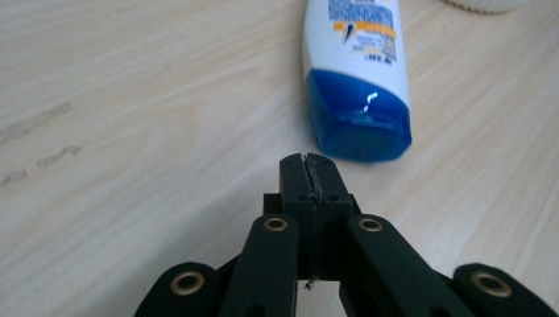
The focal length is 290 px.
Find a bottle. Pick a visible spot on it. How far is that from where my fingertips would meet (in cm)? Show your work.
Where the fingertips would meet: pixel (303, 177), depth: about 11.4 cm
Bottle: pixel (353, 58), depth: about 14.6 cm
Forward = object depth - fingertip depth = 14.6 - 11.4 = 3.2 cm
Right of the fingertips: about 2.8 cm
Down from the fingertips: about -5.9 cm
Total distance = sqrt(forward^2 + right^2 + down^2) = sqrt(3.2^2 + 2.8^2 + (-5.9)^2) = 7.3 cm
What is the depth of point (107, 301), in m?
0.11
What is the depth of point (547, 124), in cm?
19.5
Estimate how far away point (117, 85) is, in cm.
15.8
